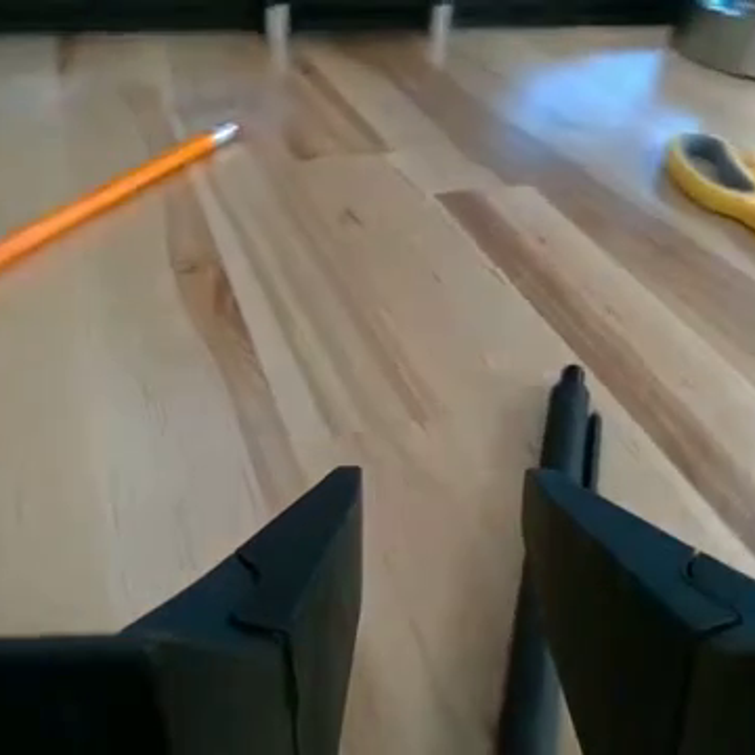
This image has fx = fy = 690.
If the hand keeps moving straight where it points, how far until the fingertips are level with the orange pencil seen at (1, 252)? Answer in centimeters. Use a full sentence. For the fingertips to be even with the orange pencil seen at (1, 252), the arm must advance 11.0 cm.
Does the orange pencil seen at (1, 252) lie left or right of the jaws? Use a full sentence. To reach the orange pencil seen at (1, 252), the hand has to go left.
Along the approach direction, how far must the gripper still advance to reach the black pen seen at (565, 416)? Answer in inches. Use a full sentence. To be level with the black pen seen at (565, 416), the gripper must still advance 2.3 in.
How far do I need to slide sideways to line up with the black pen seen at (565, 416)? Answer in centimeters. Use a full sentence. The left/right gap between the gripper fingers and the black pen seen at (565, 416) measures 3.3 cm right.
